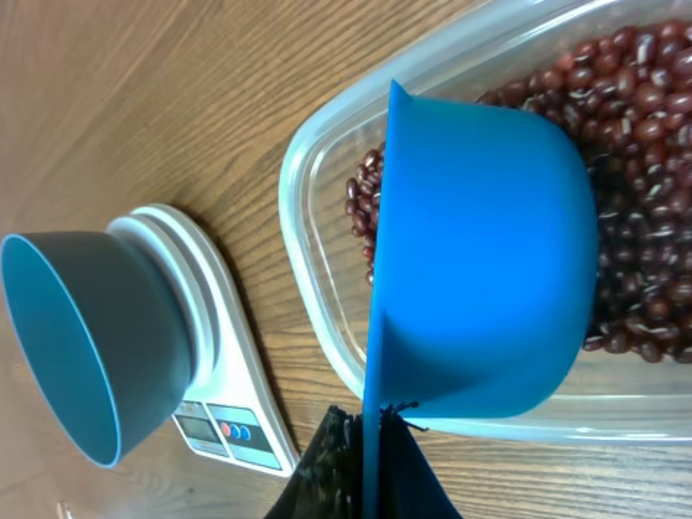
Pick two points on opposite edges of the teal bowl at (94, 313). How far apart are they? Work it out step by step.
True span: about 13.9 cm
Edges: (58, 231), (146, 436)
Span in pixels = sqrt((146 - 58)^2 + (436 - 231)^2) = 223 px
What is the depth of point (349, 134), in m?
0.160
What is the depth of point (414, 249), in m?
0.098
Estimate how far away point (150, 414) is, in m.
0.296
